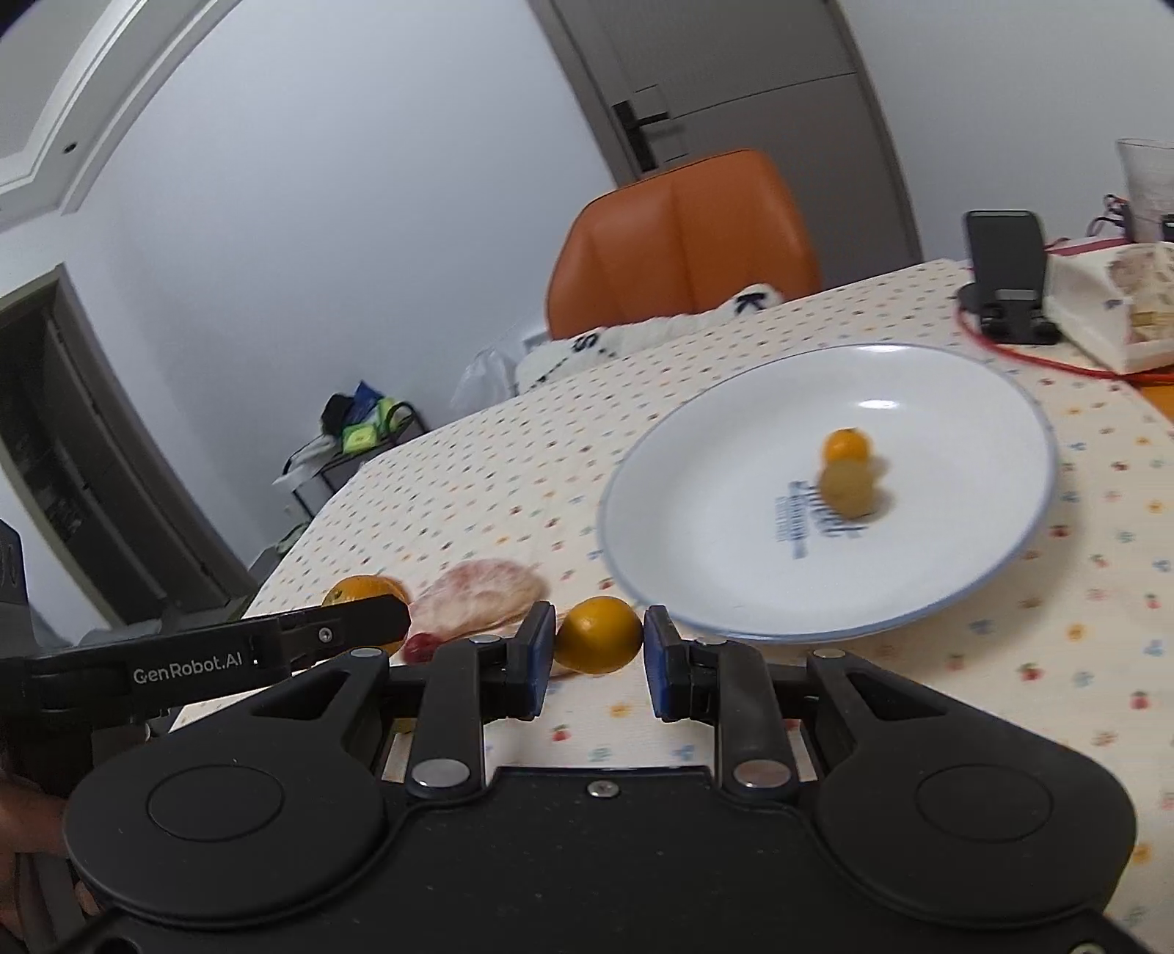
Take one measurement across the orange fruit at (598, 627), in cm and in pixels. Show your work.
True span ~ 1.9 cm
Edges: (598, 596), (598, 674)
Span in pixels = 674 - 596 = 78 px
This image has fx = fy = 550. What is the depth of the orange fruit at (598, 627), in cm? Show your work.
Depth = focal length * true span / span in pixels = 550 * 1.9 / 78 = 13.4 cm
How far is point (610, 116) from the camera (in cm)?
137.2
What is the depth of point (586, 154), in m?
1.46
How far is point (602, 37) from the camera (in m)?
1.23
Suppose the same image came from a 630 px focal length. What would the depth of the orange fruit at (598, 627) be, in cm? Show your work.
Depth = focal length * true span / span in pixels = 630 * 1.9 / 78 = 15.3 cm
